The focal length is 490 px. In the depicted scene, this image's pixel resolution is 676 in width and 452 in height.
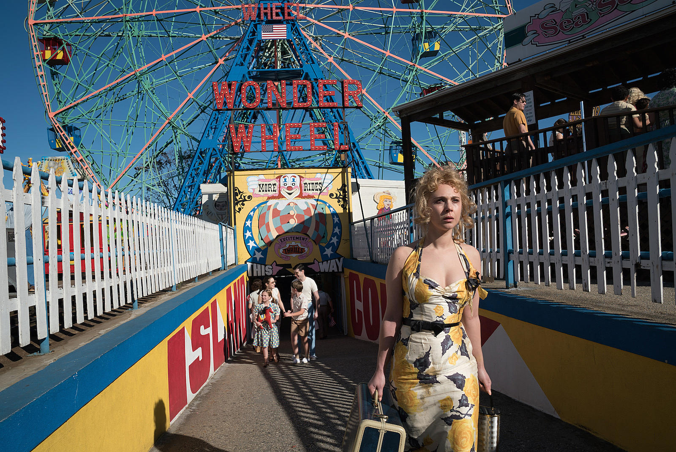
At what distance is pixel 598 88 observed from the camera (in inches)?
361

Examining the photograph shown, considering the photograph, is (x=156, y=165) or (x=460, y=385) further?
(x=156, y=165)

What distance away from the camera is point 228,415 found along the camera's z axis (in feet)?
15.2

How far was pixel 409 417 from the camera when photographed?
2057 mm

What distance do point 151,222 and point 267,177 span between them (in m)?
10.4

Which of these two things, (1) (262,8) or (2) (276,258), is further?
(1) (262,8)

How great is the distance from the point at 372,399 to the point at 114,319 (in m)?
2.63

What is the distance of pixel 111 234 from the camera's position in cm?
411

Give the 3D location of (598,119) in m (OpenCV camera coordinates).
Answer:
(3.06, -1.26, 5.71)

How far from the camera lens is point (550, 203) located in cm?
415

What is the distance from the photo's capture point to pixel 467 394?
201 cm

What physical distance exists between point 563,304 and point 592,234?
1.80 m

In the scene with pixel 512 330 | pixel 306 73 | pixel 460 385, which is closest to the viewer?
pixel 460 385

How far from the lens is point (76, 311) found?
3188 mm

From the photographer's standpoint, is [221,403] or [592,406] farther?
[221,403]

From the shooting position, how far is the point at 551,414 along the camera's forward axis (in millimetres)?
3676

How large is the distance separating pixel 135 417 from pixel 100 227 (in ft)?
5.15

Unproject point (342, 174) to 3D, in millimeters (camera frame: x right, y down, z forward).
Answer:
(162, -1705, 16203)

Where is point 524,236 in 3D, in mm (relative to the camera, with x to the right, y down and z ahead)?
(1658, 94, 4328)

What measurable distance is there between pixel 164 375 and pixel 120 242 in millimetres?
1223

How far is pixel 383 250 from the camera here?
10031mm

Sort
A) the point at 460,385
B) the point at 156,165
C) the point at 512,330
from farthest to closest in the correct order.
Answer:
1. the point at 156,165
2. the point at 512,330
3. the point at 460,385

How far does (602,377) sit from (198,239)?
22.4ft
